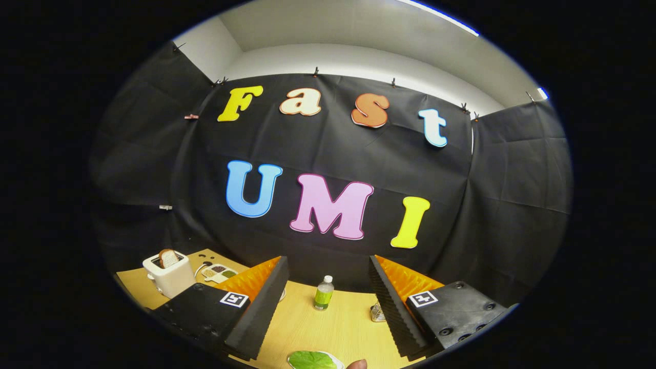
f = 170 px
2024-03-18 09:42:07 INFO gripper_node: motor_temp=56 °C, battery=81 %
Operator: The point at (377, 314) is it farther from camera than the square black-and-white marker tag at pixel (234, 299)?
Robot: Yep
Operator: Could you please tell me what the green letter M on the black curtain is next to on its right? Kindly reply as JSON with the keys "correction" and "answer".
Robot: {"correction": "The letter M is pink or purple, not green.", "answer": "A yellow letter I is to its right."}
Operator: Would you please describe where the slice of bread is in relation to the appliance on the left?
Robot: What looks like a slice of bread is sticking out of the top of the white toaster.
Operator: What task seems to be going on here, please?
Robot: A two-jawed gripper seems to be getting ready to handle items on a tabletop.
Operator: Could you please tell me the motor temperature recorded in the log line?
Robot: 56 °C
